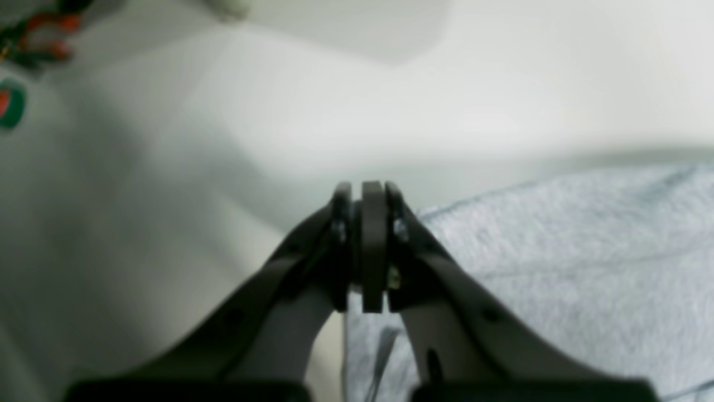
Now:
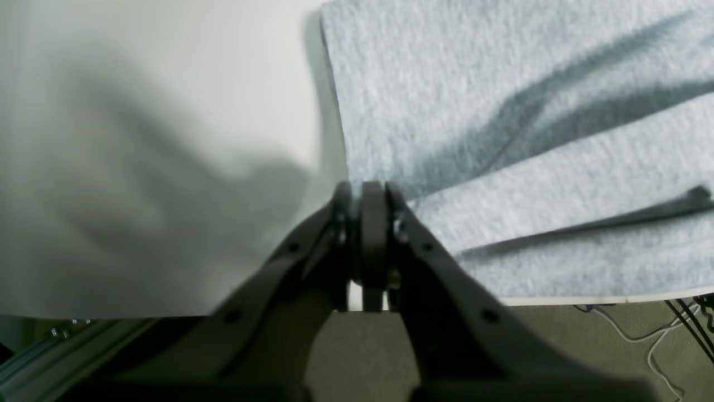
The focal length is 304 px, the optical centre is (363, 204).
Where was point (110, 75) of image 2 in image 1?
[162, 286]
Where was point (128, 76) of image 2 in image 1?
[177, 292]
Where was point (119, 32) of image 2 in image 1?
[185, 262]
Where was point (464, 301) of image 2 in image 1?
on the gripper
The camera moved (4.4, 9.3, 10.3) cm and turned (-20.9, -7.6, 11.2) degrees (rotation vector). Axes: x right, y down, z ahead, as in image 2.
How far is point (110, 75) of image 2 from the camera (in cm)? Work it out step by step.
In image 1: (162, 286)
Lens distortion: small
Without the rotation = (162, 286) rotated by (20.9, 7.6, -11.2) degrees = (230, 201)
Parallax in y = 201 - 75 = 126 px
Pixels from centre = 201 - 204 = -3 px
Depth = (focal length × move down - pixels from centre × move ahead) / parallax = (304 × 9.3 - (-3) × 10.3) / 126 = (2827.2 - (-30.9)) / 126 = 2858.1 / 126 = 22.7 cm
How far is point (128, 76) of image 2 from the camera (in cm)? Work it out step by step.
In image 1: (177, 292)
Lens distortion: small
Without the rotation = (177, 292) rotated by (20.9, 7.6, -11.2) degrees = (244, 204)
Parallax in y = 204 - 76 = 128 px
Pixels from centre = 204 - 204 = 0 px
Depth = (focal length × move down - pixels from centre × move ahead) / parallax = (304 × 9.3 - 0 × 10.3) / 128 = (2827.2 - 0) / 128 = 2827.2 / 128 = 22.1 cm
